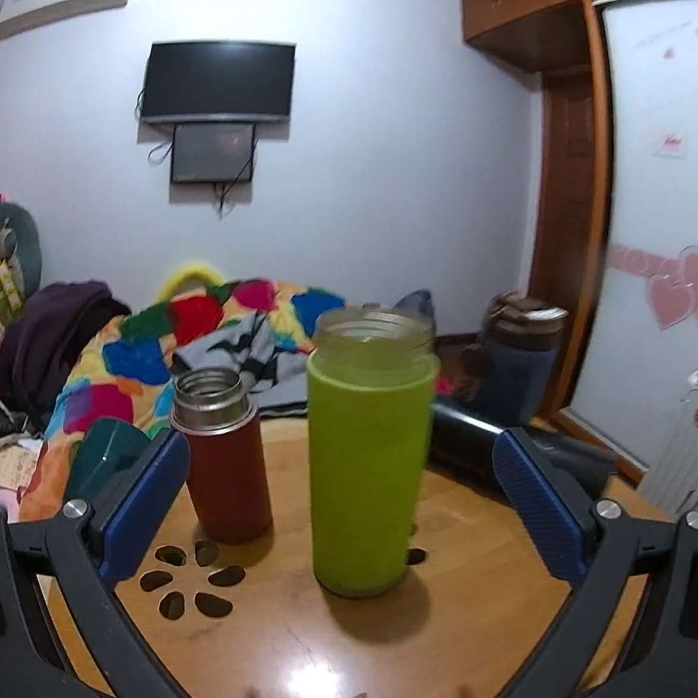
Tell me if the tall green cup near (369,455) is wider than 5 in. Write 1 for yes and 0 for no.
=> 0
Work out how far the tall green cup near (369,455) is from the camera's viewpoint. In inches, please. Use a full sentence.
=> Measured from the camera, the tall green cup near (369,455) is 6.1 in away.
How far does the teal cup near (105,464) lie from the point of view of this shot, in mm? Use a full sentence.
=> The range from the camera to the teal cup near (105,464) is 219 mm.
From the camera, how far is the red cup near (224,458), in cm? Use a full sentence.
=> Looking through the camera, the red cup near (224,458) is about 20.6 cm away.
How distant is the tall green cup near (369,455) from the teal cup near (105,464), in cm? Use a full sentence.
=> The tall green cup near (369,455) lies at a distance from the teal cup near (105,464) of about 20.6 cm.
